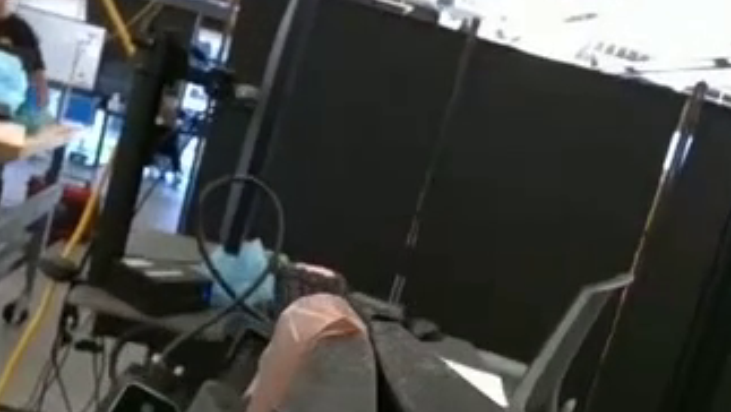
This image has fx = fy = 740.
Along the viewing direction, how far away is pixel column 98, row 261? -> 104 centimeters.
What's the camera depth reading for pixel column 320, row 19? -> 244 centimeters.
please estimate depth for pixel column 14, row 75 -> 238 centimeters.
